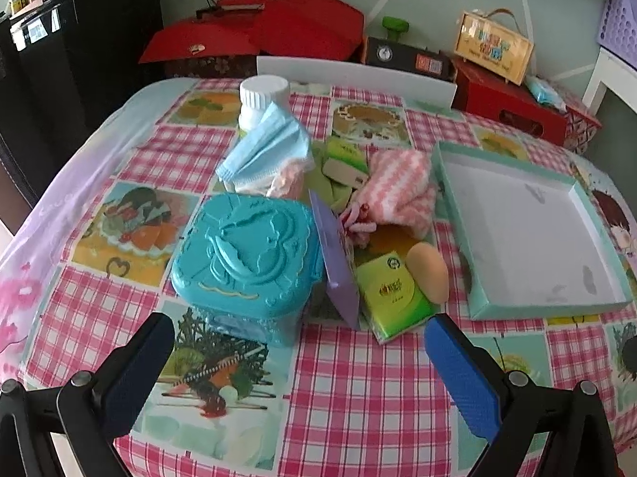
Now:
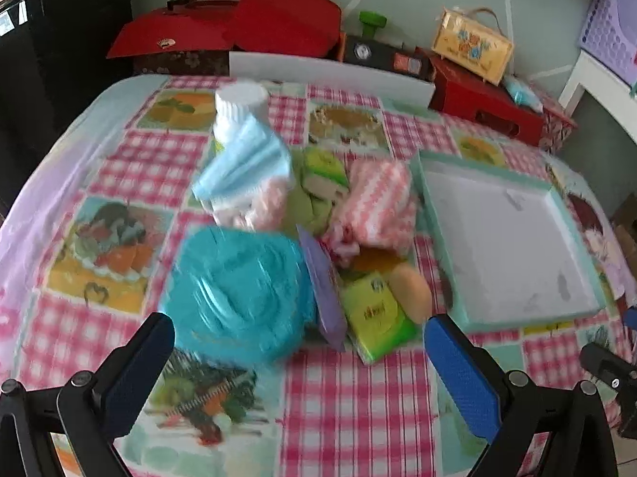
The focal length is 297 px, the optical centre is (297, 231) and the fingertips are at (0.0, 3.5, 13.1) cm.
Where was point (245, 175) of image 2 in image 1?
[265, 157]
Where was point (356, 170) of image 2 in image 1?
[376, 158]
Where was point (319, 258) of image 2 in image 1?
[330, 225]
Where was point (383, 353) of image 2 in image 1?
[398, 331]
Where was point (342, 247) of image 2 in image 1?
[359, 224]
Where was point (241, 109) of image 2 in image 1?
[263, 97]
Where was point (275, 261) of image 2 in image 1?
[286, 223]
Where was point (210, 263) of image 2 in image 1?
[224, 223]
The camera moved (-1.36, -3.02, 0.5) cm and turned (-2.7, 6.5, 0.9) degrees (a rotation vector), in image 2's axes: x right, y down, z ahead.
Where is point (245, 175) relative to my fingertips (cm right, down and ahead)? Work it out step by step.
In image 1: (265, 157)
Lens distortion: small
Corrected for the turn = (265, 157) rotated by (2.7, -6.5, -0.9) degrees = (228, 141)
Parallax in y = 141 - 175 = -34 px
Pixels from centre = 141 - 231 = -90 px
Depth = (focal length × move down - pixels from centre × move ahead) / parallax = (297 × (-3.02) - (-90) × 0.5) / (-34) = (-896.94 - (-45)) / (-34) = -851.94 / (-34) = 25.1 cm
Right of the camera = (x - centre x) × depth / focal length = (245 - 297) × 25.1 / 297 = -4.4 cm
Down from the camera = (y - centre y) × depth / focal length = (175 - 231) × 25.1 / 297 = -4.7 cm
From the fingertips = (right, down, depth) - fingertips = (-4.4, -4.7, 25.1) - (0.0, 3.5, 13.1) = (-4.4, -8.2, 12.0) cm
Would closing now pinch that exact spot? no
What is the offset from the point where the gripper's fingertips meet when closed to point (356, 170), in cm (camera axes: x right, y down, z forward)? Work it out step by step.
In image 1: (376, 158)
Lens distortion: small
Corrected for the turn = (376, 158) rotated by (2.7, -6.5, -0.9) degrees = (340, 144)
Parallax in y = 144 - 170 = -26 px
Pixels from centre = 144 - 231 = -87 px
Depth = (focal length × move down - pixels from centre × move ahead) / parallax = (297 × (-3.02) - (-87) × 0.5) / (-26) = (-896.94 - (-43.5)) / (-26) = -853.44 / (-26) = 32.8 cm
Right of the camera ≈ 6.7 cm
Down from the camera ≈ -7.0 cm
From the fingertips = (right, down, depth) - fingertips = (6.7, -7.0, 32.8) - (0.0, 3.5, 13.1) = (6.7, -10.5, 19.7) cm
Would closing now pinch that exact spot? no
